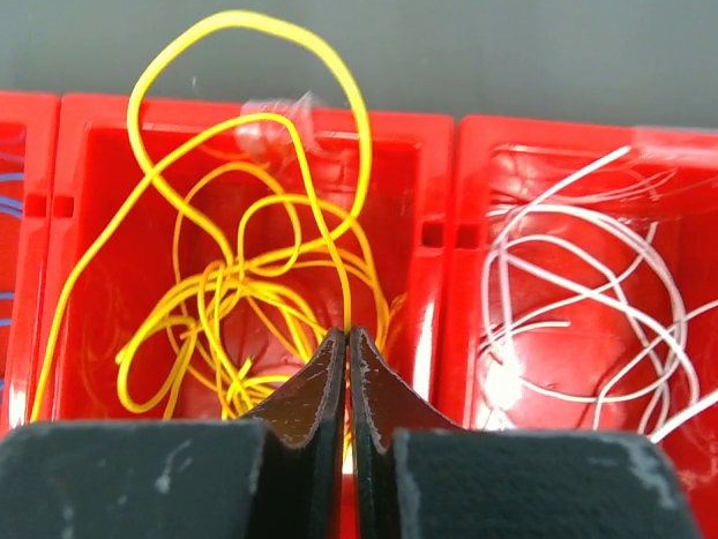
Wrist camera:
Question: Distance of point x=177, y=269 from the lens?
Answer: 19.3cm

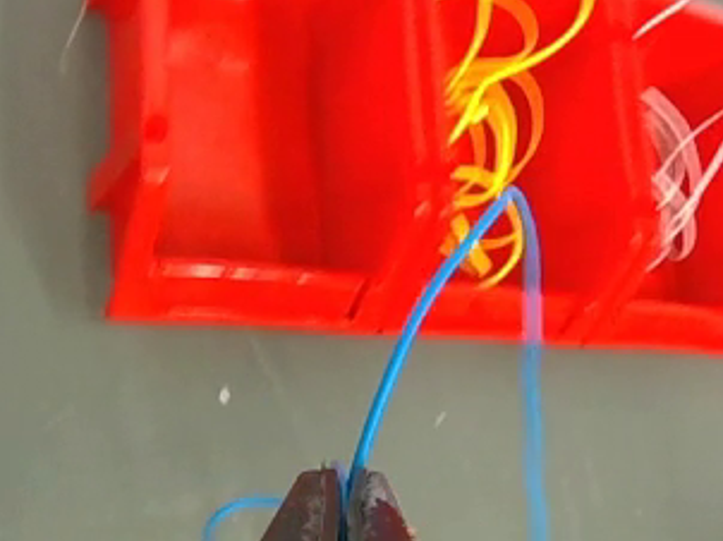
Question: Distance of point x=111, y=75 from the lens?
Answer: 41.0cm

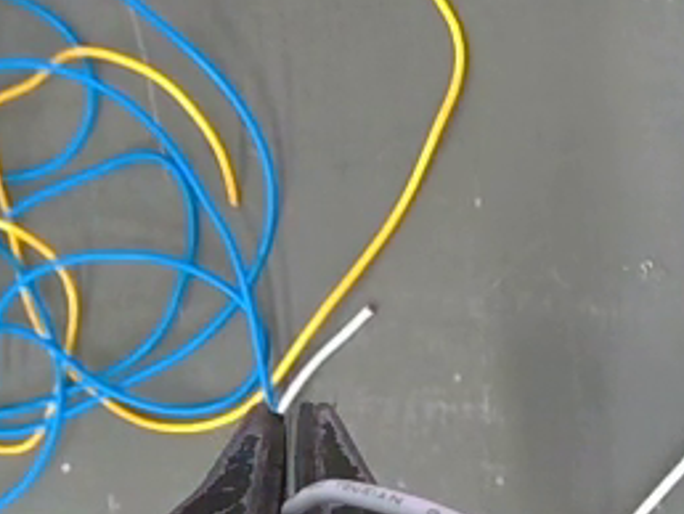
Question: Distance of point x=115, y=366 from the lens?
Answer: 25.8cm

